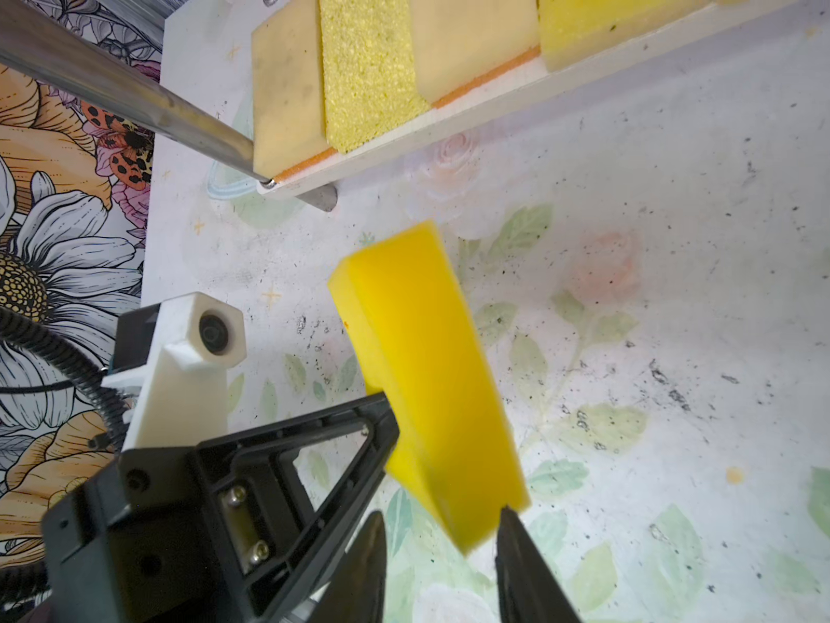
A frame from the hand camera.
Horizontally, the deep yellow sponge near (393, 286) is offset from the gripper to the left.
To be aimed dead at the deep yellow sponge near (393, 286), I should move in my camera view up.
Along the gripper's pointing direction, the deep yellow sponge near (393, 286) lies ahead of the fingertips by 40 millimeters.
